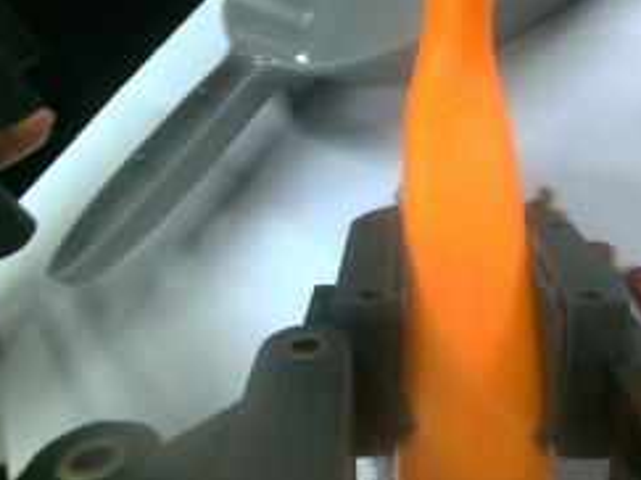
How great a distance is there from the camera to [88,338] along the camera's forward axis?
0.839 feet

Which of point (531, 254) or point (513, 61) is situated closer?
point (531, 254)

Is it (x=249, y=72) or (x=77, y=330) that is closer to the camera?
(x=249, y=72)

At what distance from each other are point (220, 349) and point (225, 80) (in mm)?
95

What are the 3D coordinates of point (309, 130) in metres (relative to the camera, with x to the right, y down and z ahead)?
(-0.003, -0.044, 0.230)

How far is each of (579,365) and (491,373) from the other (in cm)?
1.2

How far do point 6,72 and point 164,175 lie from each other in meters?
0.075

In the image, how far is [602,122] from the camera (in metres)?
0.151

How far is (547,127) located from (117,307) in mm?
186

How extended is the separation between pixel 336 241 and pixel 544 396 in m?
0.120

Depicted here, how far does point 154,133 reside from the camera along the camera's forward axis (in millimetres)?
221

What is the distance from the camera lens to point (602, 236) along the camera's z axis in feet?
0.448

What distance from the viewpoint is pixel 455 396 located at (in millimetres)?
77

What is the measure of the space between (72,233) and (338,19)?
13.8 cm

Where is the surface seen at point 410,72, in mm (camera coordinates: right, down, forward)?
(32, -59, 197)

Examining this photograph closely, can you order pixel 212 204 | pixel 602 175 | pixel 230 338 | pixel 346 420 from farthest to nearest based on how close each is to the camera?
pixel 212 204, pixel 230 338, pixel 602 175, pixel 346 420

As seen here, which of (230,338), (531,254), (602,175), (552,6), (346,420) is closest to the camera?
(346,420)

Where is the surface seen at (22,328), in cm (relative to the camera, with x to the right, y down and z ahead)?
(-13.7, 4.1, 29.3)

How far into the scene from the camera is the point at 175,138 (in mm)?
213

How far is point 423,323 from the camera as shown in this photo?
8.2 centimetres

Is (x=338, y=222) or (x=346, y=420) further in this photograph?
(x=338, y=222)

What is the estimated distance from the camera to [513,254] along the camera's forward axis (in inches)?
3.30

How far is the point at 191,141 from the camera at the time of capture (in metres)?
0.205
